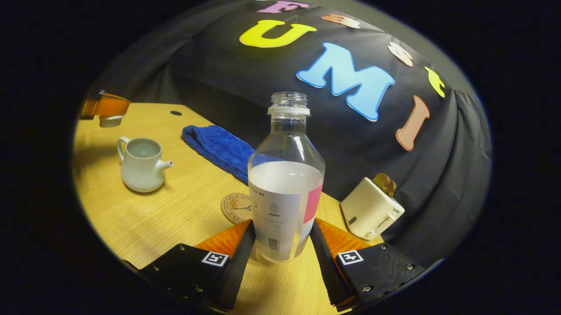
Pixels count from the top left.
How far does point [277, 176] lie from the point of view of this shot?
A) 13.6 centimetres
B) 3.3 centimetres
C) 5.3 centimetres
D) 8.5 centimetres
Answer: D
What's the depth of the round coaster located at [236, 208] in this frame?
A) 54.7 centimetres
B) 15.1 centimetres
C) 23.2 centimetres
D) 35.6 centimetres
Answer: C
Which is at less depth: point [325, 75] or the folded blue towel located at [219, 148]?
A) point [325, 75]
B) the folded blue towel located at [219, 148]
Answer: B
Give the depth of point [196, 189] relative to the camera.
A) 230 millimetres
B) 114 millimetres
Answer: A
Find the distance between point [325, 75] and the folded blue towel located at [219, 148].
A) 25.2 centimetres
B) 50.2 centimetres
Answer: B
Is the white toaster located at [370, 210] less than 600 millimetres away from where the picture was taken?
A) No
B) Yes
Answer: B
